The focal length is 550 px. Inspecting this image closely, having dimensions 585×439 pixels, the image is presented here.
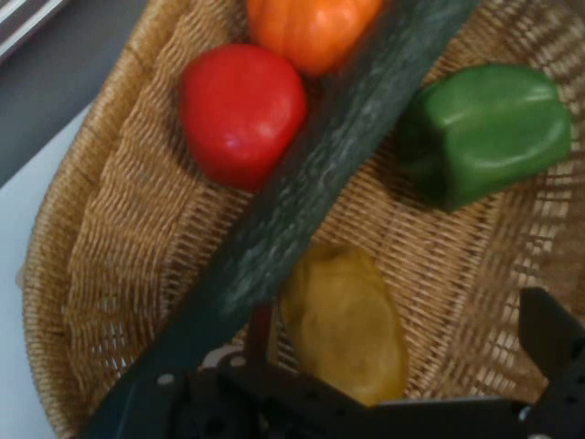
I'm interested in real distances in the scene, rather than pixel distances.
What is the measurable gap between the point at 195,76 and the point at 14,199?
0.141m

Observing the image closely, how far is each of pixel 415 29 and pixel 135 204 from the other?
0.177 metres

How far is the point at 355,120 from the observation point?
0.270 metres

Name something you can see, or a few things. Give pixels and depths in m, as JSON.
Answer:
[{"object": "yellow pepper", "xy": [346, 320], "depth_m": 0.268}, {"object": "green pepper", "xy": [484, 128], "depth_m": 0.280}, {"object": "cucumber", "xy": [338, 155], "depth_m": 0.268}, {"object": "red round fruit", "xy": [242, 112], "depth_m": 0.283}]

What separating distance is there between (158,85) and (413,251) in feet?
0.575

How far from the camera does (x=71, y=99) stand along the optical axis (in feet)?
1.171

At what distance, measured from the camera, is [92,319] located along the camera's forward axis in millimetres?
287

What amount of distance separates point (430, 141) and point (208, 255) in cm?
14.1

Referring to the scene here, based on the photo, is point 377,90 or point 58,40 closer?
point 377,90

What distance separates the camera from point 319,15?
28.5cm

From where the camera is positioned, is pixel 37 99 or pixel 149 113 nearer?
pixel 149 113

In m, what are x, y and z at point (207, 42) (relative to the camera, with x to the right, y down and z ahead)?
(-0.050, -0.102, 0.322)

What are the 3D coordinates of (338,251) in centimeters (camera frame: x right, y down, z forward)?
(2.4, 1.7, 28.7)

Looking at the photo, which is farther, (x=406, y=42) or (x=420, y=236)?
(x=420, y=236)

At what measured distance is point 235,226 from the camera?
268mm

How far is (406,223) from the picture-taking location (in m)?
0.332

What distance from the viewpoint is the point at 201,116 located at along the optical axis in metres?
0.286

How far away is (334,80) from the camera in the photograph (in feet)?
0.945
